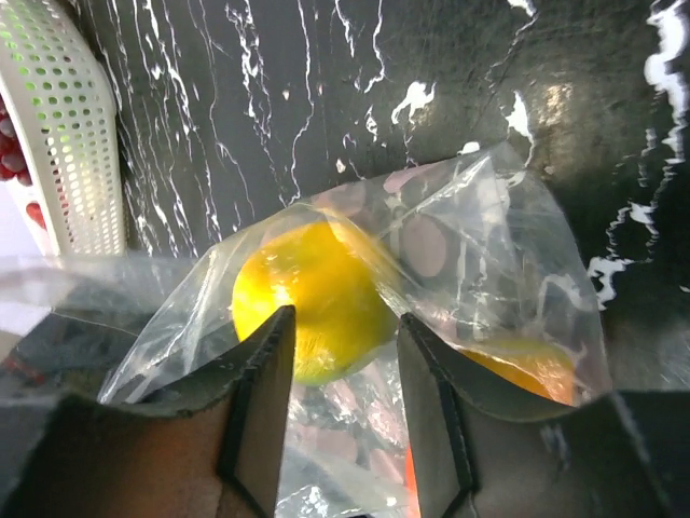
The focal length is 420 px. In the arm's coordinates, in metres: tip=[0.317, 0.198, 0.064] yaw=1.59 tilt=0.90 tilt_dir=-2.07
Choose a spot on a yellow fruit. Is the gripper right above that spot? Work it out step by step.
Yellow fruit: at (313, 269)
Spot straight below the gripper: (437, 269)
Offset right in the image ≈ -0.022 m
Offset up in the image ≈ 0.009 m
Image right, in the arm's axes = (cos(yaw), sin(yaw)) = (cos(1.59), sin(1.59)) = (-0.019, 1.000)
Image up, in the arm's axes = (-sin(yaw), cos(yaw)) = (-1.000, -0.019)
Move = offset right · image right + offset up · image up = -0.022 · (-0.019, 1.000) + 0.009 · (-1.000, -0.019) = (-0.009, -0.022) m
New position = tip + move = (0.317, 0.198) + (-0.009, -0.022) = (0.308, 0.176) m
Length of the move = √((-0.009)² + (-0.022)²) = 0.024 m
Lined up (within 0.02 m)? 0.024 ≥ 0.02, so no
